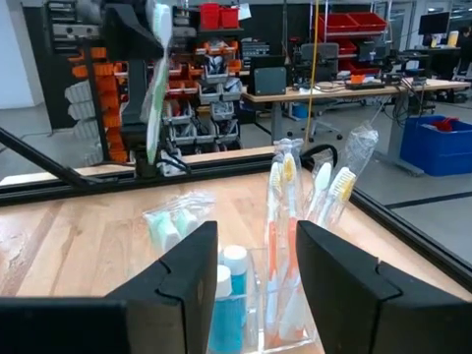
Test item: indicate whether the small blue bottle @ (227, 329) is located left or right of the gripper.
left
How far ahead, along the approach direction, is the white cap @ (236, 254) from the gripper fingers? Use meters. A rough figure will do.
roughly 0.16 m
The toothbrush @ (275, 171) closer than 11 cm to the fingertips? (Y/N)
N
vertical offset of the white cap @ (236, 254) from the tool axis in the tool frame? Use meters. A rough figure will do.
down 0.12 m
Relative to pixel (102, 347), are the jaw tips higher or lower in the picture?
higher
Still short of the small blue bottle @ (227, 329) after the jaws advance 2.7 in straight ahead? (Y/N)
Y
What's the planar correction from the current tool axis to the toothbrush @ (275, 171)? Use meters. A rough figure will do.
right 0.04 m / down 0.06 m
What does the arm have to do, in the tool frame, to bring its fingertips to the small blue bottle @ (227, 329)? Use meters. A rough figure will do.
left 0.01 m / down 0.18 m / forward 0.13 m
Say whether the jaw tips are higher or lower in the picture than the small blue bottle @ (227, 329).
higher
